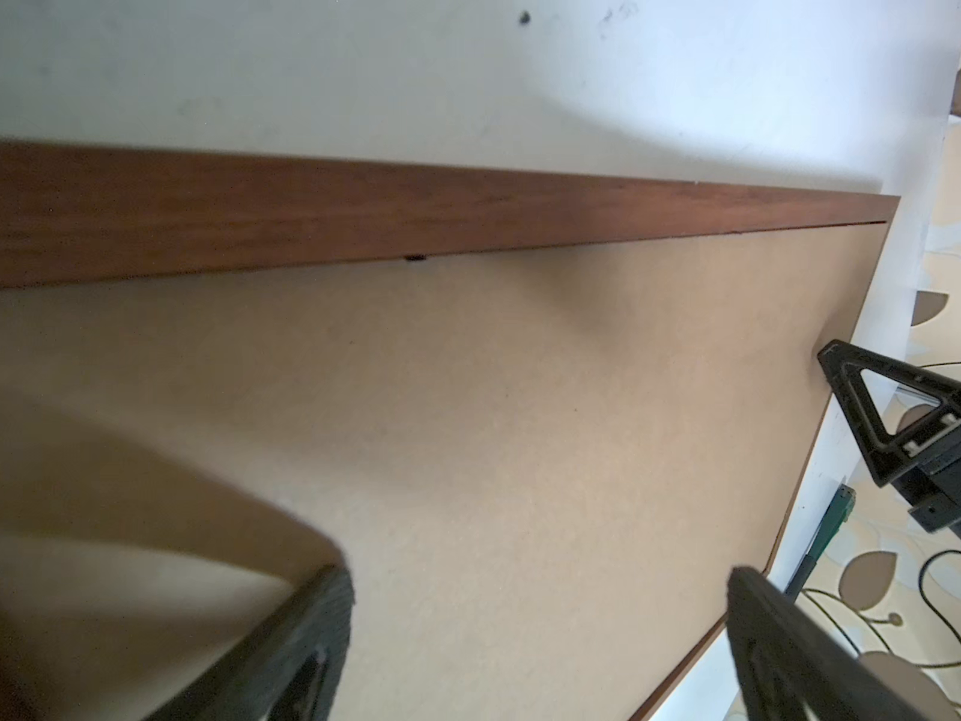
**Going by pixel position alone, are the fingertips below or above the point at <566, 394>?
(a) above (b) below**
(b) below

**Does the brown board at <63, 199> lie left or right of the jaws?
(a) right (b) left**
(b) left

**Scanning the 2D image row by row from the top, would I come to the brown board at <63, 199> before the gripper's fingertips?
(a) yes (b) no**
(a) yes

